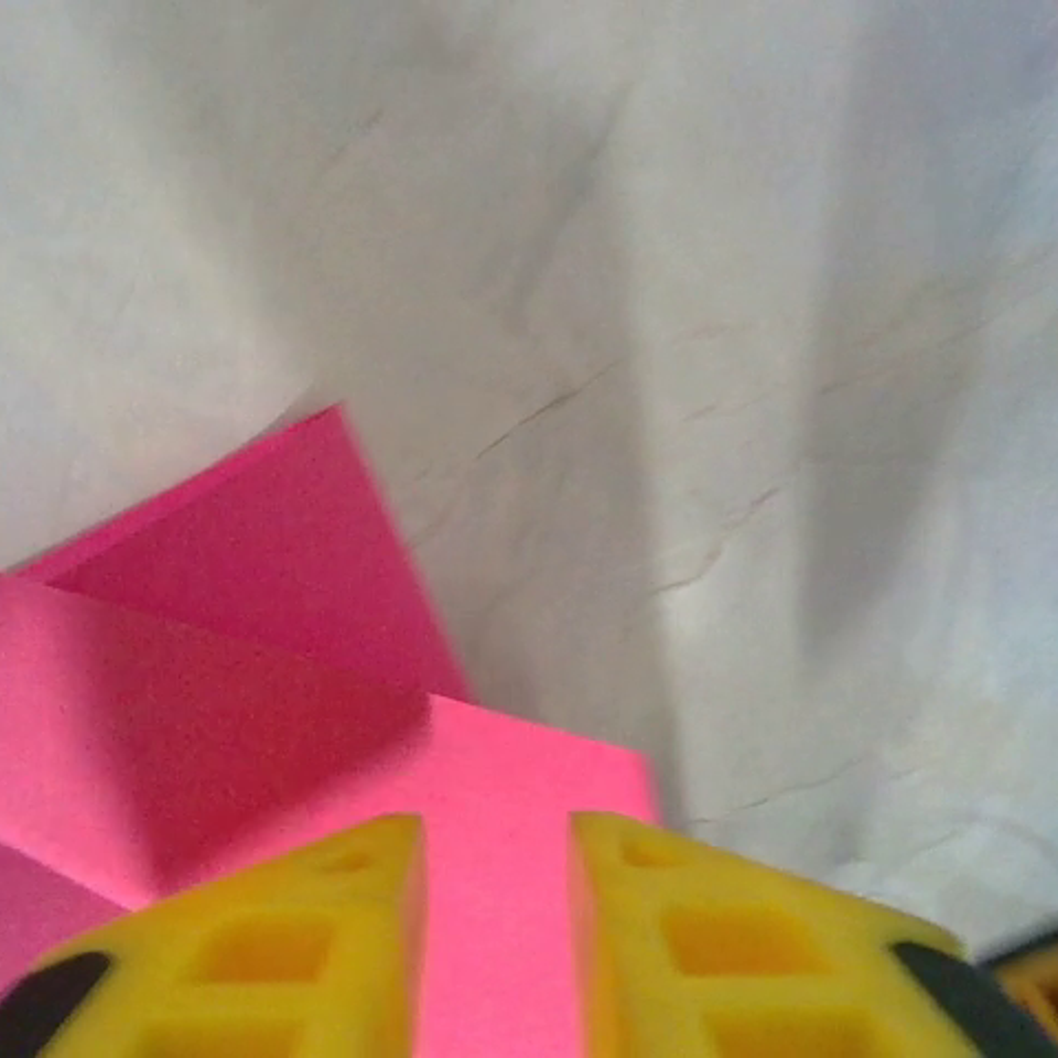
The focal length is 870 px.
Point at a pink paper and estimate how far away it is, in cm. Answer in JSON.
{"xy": [111, 739], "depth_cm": 10.4}
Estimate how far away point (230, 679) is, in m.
0.111
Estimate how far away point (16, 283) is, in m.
0.103
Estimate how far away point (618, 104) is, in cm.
17.2
